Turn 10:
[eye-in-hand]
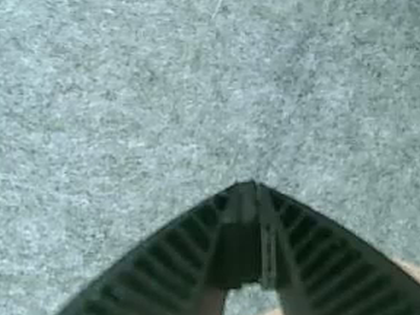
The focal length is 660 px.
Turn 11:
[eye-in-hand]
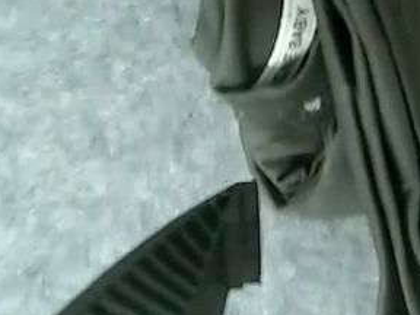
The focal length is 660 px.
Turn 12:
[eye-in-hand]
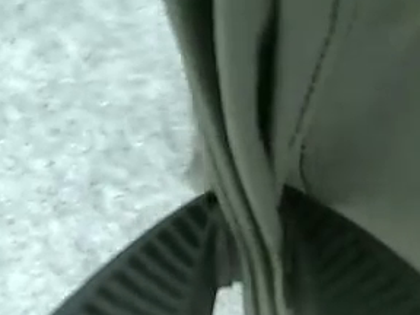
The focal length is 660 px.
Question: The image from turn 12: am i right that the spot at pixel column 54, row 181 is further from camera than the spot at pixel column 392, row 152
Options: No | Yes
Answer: Yes

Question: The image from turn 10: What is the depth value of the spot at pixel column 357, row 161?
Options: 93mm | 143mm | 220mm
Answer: 220mm

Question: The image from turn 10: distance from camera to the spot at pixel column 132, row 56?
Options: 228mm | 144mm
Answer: 228mm

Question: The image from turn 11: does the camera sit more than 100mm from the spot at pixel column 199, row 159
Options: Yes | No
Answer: Yes

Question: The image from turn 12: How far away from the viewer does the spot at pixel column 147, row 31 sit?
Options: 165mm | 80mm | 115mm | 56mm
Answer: 165mm

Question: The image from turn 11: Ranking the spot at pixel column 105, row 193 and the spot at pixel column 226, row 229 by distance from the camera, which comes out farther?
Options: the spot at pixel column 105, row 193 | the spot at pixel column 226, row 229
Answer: the spot at pixel column 105, row 193

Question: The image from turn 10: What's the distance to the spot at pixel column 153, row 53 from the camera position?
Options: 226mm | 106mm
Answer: 226mm

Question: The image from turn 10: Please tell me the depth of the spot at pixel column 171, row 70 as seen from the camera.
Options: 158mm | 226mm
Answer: 226mm

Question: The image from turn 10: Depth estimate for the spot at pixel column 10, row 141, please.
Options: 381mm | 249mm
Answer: 249mm

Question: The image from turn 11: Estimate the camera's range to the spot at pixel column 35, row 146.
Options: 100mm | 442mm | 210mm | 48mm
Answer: 210mm

